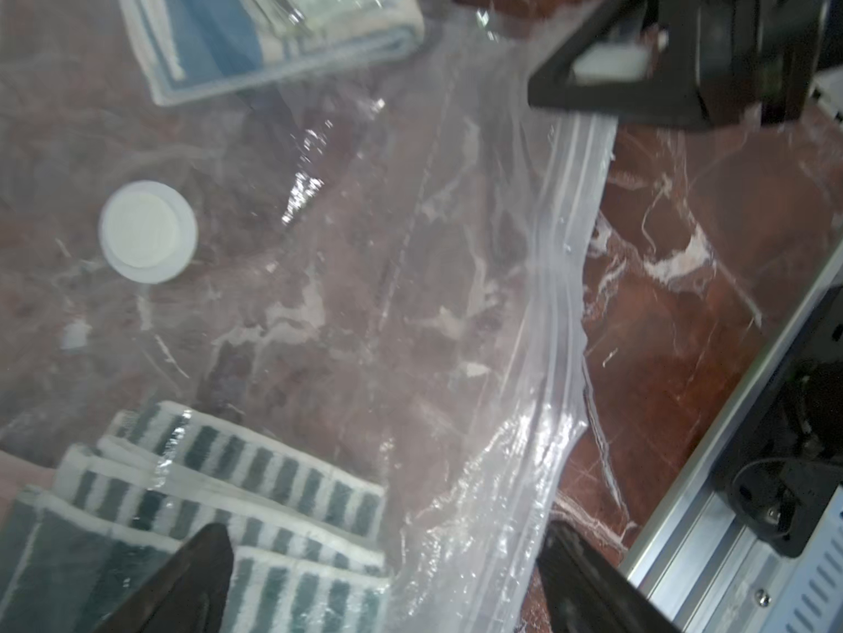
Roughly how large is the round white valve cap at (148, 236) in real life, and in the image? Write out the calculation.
Actual size ≈ 6.5 cm
Edge pixels: (148, 180), (148, 284)
Apparent size = 284 - 180 = 104 px
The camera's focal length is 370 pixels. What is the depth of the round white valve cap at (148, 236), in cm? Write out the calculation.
Depth = focal length · actual size / apparent size = 370 · 6.5 / 104 = 23.1 cm
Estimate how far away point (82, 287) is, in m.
0.227
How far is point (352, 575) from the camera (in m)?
0.204
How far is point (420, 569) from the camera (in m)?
0.225
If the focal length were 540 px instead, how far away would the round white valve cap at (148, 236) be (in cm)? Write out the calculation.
Depth = focal length · actual size / apparent size = 540 · 6.5 / 104 = 33.8 cm
